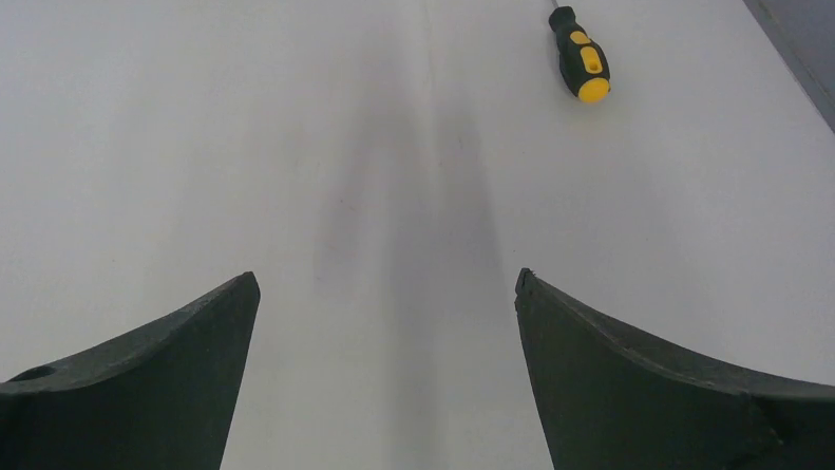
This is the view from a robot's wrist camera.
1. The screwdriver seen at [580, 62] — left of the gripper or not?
No
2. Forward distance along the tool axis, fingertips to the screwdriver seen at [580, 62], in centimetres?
The screwdriver seen at [580, 62]: 16.6 centimetres.
